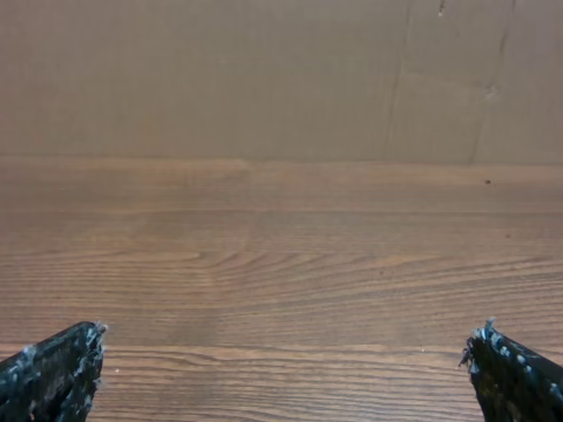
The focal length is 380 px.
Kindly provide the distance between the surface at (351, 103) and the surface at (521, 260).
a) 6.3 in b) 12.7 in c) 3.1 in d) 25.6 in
b

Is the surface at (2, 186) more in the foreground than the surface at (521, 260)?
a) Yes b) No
b

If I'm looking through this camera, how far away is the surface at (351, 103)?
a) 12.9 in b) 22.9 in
b

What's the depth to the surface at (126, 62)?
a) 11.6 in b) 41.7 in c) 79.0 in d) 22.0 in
d

